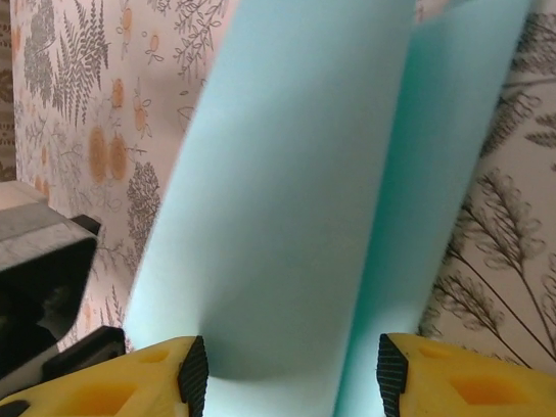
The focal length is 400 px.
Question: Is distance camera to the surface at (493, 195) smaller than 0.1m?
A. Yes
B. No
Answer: A.

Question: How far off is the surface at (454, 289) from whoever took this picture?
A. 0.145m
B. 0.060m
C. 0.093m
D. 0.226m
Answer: C.

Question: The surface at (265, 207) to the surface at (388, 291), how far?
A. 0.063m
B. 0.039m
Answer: B.

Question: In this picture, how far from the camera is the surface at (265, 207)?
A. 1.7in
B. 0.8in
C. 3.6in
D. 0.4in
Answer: C.

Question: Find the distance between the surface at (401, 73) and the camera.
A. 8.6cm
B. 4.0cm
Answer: A.

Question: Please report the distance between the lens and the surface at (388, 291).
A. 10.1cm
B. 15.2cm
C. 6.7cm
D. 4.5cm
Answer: A.

